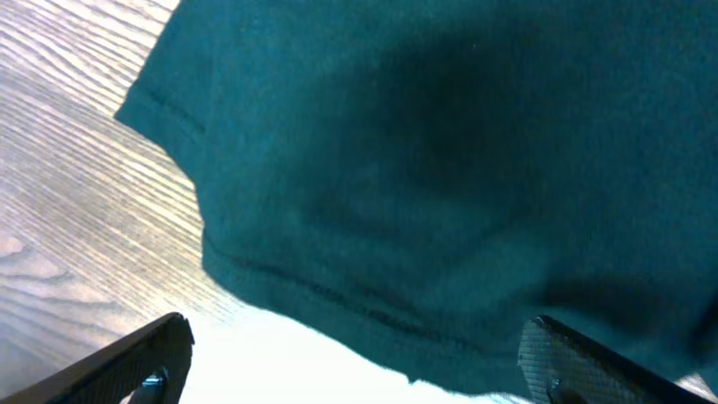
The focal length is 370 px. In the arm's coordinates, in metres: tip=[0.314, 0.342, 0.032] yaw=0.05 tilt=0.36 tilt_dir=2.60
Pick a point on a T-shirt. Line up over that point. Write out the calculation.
T-shirt: at (444, 153)
Where the gripper would land: (384, 281)
Gap right in the image ≈ 0.018 m
Gap up in the image ≈ 0.044 m
Image right, in the arm's axes = (cos(yaw), sin(yaw)) = (cos(0.05), sin(0.05)) = (0.999, 0.050)
Image up, in the arm's axes = (-sin(yaw), cos(yaw)) = (-0.050, 0.999)
Move = gap right · image right + gap up · image up = 0.018 · (0.999, 0.050) + 0.044 · (-0.050, 0.999) = (0.016, 0.045) m
Target = tip + move = (0.314, 0.342) + (0.016, 0.045) = (0.330, 0.387) m
Length of the move = √(0.016² + 0.045²) = 0.048 m
Lined up before the move (within 0.02 m)? 0.048 ≥ 0.02, so no
